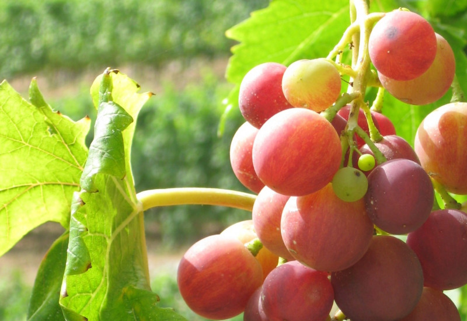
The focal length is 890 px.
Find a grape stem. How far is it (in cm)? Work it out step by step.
Location: (195, 198)
Endpoints: (136, 196), (255, 198)
Apparent span = √((255 - 136)² + (198 - 196)²) = 119 px
Physical span ≈ 3.2 cm
Distance from the camera = focal length · physical span / apparent span = 890 · 3.2 / 119 = 23.9 cm
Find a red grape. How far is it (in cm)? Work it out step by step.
Location: (326, 230)
Endpoints: (282, 218), (369, 241)
Apparent span = √((369 - 282)² + (241 - 218)²) = 90 px
Physical span ≈ 1.9 cm
Distance from the camera = focal length · physical span / apparent span = 890 · 1.9 / 90 = 18.8 cm
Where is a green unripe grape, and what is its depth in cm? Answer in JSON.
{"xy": [349, 184], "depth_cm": 18.1}
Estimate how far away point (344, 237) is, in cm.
18.4
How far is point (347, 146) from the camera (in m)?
0.192
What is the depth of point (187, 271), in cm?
22.0
